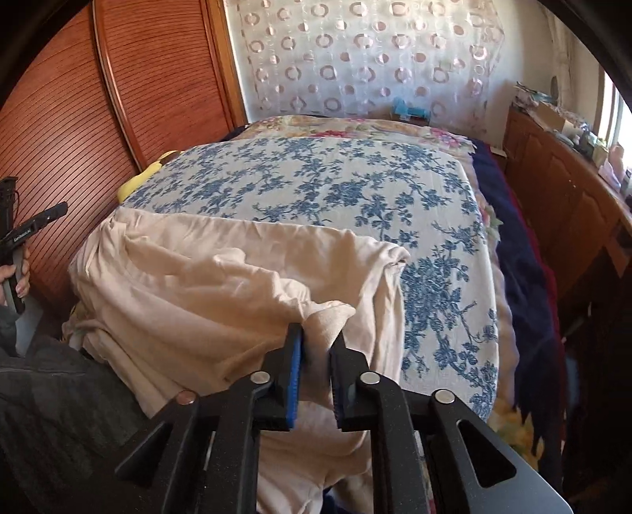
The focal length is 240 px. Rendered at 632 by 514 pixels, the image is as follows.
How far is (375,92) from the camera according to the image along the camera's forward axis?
1.572 metres

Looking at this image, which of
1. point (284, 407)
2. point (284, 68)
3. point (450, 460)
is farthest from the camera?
point (284, 68)

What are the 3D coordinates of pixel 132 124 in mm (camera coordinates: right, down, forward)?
(-759, -614, 686)

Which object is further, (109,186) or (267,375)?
(109,186)

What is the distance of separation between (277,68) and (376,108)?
933 millimetres

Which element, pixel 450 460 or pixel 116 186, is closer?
pixel 450 460

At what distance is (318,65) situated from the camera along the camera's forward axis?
1501 millimetres

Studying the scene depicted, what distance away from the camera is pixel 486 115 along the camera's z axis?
4.297ft

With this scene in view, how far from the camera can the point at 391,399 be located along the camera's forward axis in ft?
0.215

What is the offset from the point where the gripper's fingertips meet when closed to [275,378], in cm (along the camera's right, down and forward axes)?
(-1.4, 0.0, -5.2)

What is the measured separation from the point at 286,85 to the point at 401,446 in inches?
93.77

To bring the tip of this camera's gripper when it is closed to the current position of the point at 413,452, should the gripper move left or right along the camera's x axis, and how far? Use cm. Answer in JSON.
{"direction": "right", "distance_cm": 2.4}

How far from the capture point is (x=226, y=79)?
1.109m

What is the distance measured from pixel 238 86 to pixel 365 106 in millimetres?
1211

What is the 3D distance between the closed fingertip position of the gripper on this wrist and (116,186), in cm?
107.1

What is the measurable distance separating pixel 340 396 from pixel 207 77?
155.1cm

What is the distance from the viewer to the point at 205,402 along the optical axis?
2.66 inches

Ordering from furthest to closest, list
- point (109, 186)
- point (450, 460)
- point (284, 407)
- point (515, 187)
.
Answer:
point (515, 187), point (109, 186), point (284, 407), point (450, 460)

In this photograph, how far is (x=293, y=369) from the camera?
0.082 metres

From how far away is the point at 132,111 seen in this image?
0.655 m

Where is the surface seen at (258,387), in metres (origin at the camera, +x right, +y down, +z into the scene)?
(-0.018, 0.037, 0.071)

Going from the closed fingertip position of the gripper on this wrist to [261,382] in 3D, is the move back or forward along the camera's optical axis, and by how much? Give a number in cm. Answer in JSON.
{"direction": "back", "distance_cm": 5.6}

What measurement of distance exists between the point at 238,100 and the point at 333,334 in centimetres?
256.3

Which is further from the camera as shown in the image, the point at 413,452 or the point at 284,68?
the point at 284,68

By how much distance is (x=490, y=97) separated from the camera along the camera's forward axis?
117.7 cm

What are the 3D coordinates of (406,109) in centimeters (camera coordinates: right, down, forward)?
(74.0, -128.6, 156.1)

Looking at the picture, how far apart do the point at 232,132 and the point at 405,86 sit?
1368mm
